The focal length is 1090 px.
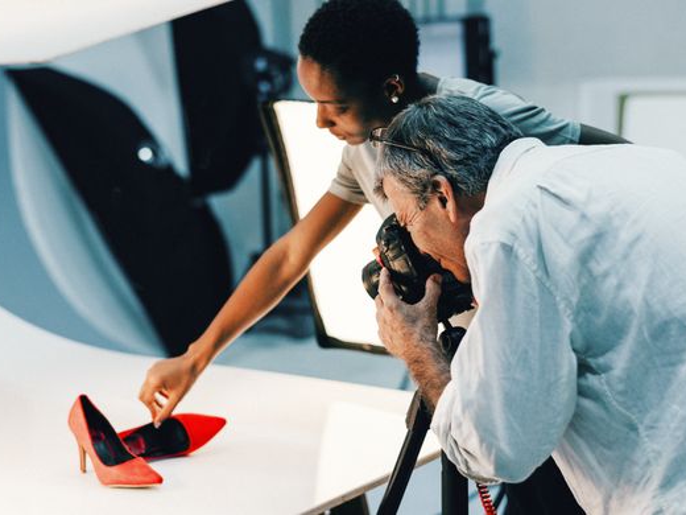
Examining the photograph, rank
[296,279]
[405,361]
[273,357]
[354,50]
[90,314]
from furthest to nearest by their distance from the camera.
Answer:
1. [273,357]
2. [90,314]
3. [296,279]
4. [354,50]
5. [405,361]

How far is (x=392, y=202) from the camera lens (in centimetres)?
111

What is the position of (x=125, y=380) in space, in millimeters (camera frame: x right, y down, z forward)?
(-369, 210, 1861)

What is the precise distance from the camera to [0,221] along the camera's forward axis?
251cm

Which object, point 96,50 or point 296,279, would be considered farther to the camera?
point 96,50

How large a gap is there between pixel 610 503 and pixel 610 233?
0.87 ft

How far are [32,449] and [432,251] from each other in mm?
731

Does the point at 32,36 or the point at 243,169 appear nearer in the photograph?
the point at 32,36

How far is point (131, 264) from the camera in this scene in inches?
130

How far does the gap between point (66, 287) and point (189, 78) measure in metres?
1.06

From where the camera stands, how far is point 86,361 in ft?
6.47

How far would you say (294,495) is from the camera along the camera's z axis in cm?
132

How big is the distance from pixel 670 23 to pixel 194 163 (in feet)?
5.42

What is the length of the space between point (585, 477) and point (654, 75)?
229cm

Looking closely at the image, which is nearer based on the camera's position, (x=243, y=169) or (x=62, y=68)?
(x=62, y=68)

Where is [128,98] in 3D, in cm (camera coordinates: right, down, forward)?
(-69, -51, 354)

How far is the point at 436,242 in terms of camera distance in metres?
1.10

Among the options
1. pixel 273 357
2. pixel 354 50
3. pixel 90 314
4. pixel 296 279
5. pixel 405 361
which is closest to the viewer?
pixel 405 361

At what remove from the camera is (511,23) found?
11.4 feet

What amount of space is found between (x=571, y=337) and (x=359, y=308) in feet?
2.72

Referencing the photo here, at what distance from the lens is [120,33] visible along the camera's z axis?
192cm

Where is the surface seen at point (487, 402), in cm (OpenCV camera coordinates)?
(13, 13, 97)

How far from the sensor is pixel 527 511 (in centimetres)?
147
